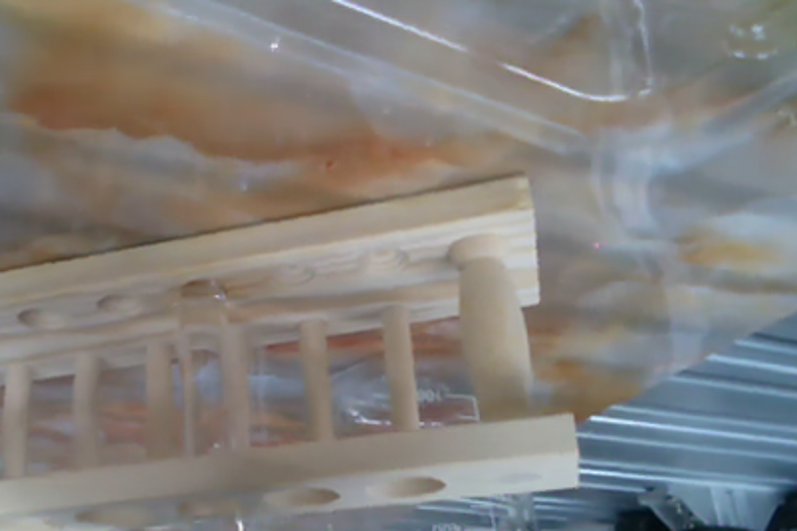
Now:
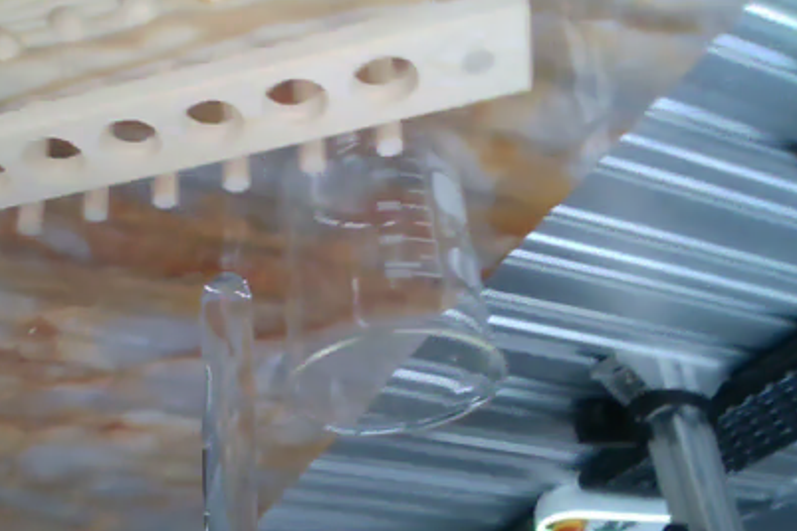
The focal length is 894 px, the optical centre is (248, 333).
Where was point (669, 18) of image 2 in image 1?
[774, 283]
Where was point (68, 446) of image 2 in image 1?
out of view
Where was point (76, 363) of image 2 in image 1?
hidden
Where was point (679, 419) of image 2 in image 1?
out of view
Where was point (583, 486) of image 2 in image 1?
out of view
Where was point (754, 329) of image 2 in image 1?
out of view
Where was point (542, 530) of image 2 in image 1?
out of view
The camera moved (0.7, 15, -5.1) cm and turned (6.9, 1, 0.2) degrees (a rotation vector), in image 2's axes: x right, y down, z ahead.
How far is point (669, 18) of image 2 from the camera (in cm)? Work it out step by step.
Match in image 1: (774, 283)
Lens distortion: small
Without the rotation = (774, 283) rotated by (-6.9, -1, -0.2) degrees = (753, 389)
Parallax in y = 389 − 18 = 371 px
Pixels from centre = 389 − 333 = 56 px
Depth = (focal length × move down − pixels from centre × move ahead) / parallax = (894 × 15 − 56 × (-5.1)) / 371 = (13410 − (-285.6)) / 371 = 13695.6 / 371 = 36.9 cm
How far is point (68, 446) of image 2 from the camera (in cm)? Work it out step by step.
Match in image 1: out of view, so can't triangulate
Depth by eye ≈ 70.4 cm
